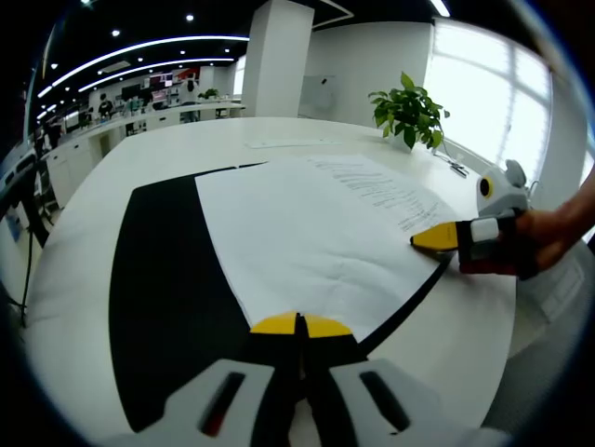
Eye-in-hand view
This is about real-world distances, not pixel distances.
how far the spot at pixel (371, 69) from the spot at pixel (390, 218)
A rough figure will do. Approximately 3.0 m.
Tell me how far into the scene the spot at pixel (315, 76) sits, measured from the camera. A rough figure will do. Approximately 2.8 m.
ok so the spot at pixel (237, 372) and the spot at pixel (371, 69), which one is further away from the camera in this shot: The spot at pixel (371, 69).
